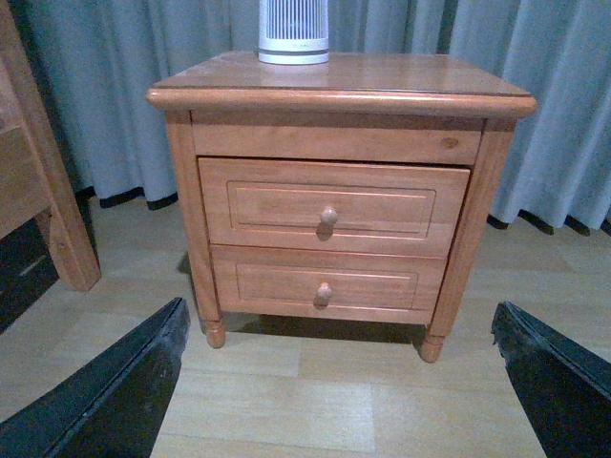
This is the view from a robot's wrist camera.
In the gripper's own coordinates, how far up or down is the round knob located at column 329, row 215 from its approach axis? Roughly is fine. It's 6 inches down in the gripper's frame.
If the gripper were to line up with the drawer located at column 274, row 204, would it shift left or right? Left for the drawer located at column 274, row 204.
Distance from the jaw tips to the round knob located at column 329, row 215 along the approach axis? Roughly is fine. 15 inches or so.
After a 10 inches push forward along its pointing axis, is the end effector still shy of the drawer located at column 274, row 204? yes
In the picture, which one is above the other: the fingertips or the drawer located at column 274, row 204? In the picture, the drawer located at column 274, row 204 is above the fingertips.
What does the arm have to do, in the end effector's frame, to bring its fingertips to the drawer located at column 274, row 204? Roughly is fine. It's 2 inches left, 6 inches down and 15 inches forward in the gripper's frame.
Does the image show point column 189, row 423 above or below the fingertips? In the image, point column 189, row 423 is below the fingertips.
